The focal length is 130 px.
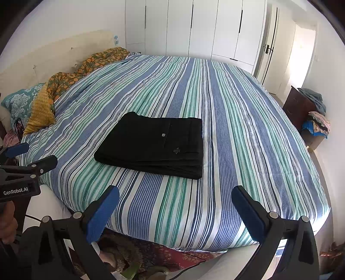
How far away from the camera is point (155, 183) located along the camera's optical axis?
32.9cm

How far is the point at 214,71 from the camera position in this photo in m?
1.019

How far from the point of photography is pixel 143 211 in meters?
0.264

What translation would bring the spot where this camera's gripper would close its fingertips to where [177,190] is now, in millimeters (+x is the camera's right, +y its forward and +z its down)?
(6, 183, 69)

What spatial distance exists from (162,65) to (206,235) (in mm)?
1283

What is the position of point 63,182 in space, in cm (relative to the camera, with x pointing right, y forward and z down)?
(-33.9, 28.6, 10.5)

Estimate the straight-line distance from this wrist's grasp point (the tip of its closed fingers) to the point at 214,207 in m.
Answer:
0.194

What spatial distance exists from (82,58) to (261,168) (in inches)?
63.28

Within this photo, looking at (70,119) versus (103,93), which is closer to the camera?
(70,119)

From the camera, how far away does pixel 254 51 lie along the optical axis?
58.99 inches

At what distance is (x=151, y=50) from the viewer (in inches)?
74.61

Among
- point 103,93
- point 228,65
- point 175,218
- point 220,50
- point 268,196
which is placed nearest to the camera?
point 175,218

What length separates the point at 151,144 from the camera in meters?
0.374

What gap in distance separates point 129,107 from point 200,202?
0.508 meters

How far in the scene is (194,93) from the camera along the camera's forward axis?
0.666m

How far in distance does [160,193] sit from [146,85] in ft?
2.155

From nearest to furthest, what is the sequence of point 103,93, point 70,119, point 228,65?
1. point 70,119
2. point 103,93
3. point 228,65

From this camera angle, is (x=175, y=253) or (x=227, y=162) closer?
(x=227, y=162)

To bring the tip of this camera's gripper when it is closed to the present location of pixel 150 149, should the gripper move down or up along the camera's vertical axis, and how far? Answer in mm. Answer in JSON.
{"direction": "up", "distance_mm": 31}

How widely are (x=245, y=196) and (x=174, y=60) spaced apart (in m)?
1.527

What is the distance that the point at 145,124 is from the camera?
444mm

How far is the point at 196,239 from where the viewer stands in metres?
0.248

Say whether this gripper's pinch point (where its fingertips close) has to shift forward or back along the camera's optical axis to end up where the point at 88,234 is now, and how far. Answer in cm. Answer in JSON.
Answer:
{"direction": "back", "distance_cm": 7.7}

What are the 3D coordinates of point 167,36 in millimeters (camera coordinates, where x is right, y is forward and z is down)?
(-126, 1649, -1896)

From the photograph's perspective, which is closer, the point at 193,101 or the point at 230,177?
the point at 230,177

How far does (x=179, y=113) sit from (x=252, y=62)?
2.206 metres

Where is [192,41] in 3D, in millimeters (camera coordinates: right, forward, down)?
(285, 1670, -1775)
